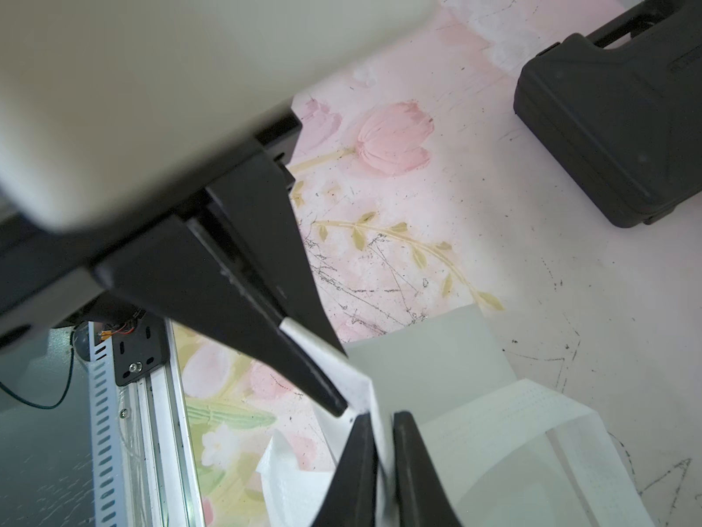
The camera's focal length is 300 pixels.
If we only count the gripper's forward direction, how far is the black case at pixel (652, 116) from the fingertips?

22.7 centimeters more.

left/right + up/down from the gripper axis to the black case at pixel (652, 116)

Move 24.1 centimeters right and 7.6 centimeters up.

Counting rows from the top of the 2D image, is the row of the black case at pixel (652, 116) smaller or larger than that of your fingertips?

The row number is smaller for the black case at pixel (652, 116).

